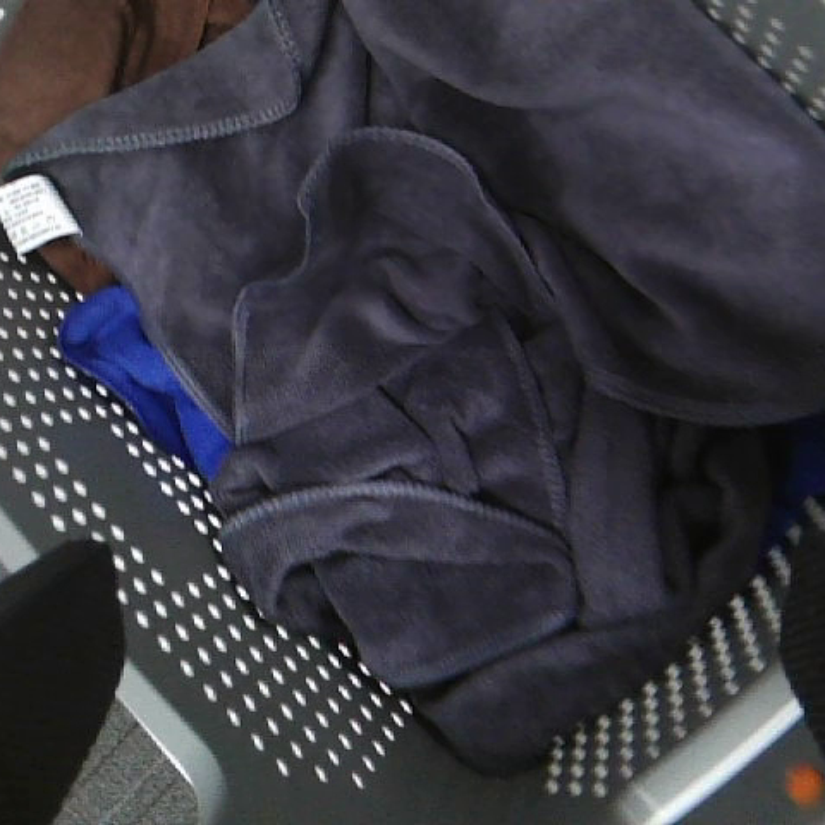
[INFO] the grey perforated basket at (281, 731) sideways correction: Left: 5 cm
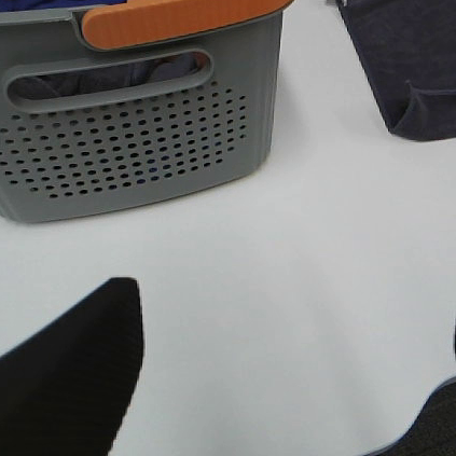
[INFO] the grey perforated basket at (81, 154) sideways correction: Left: 15 cm
